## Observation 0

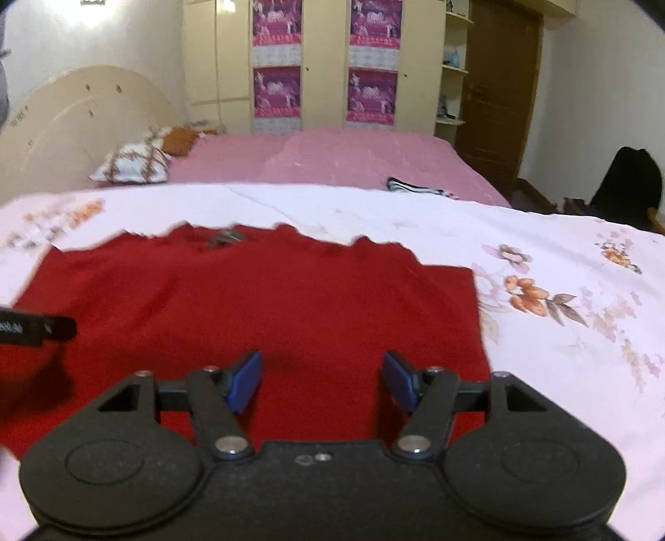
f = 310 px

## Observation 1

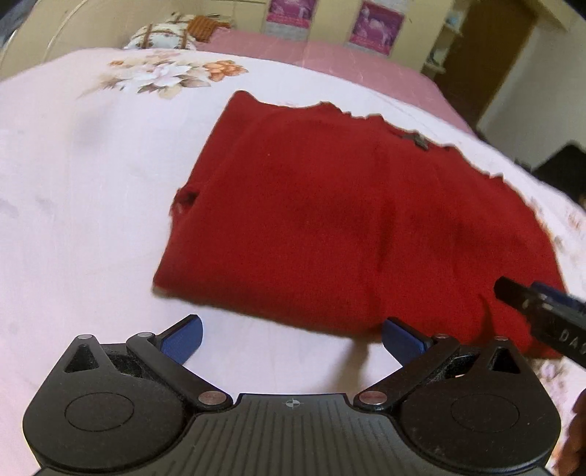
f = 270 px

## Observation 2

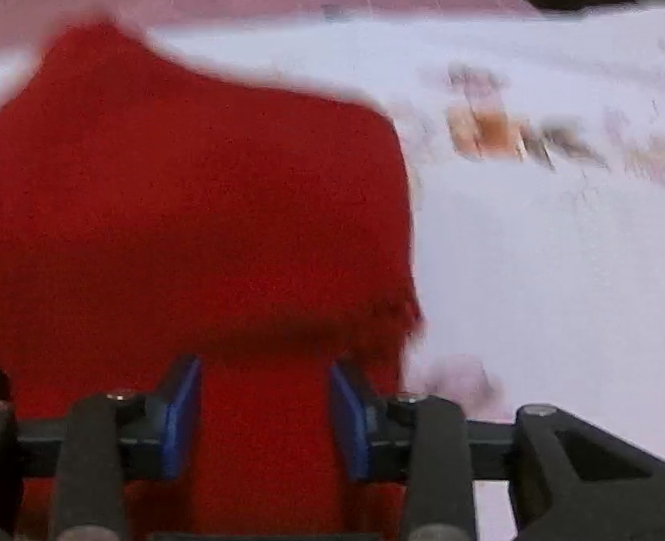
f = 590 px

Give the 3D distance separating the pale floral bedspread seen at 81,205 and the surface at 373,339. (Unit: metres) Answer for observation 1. Roughly 0.233m.
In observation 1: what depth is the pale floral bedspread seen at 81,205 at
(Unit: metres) Depth: 0.162m.
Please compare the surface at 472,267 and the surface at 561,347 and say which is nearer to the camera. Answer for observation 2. The surface at 561,347 is the nearer one.
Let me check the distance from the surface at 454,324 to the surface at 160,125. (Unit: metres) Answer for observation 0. approx 2.302m
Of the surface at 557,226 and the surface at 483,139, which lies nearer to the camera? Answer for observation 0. The surface at 557,226, I think.
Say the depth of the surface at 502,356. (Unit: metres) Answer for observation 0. Maybe 0.202m.
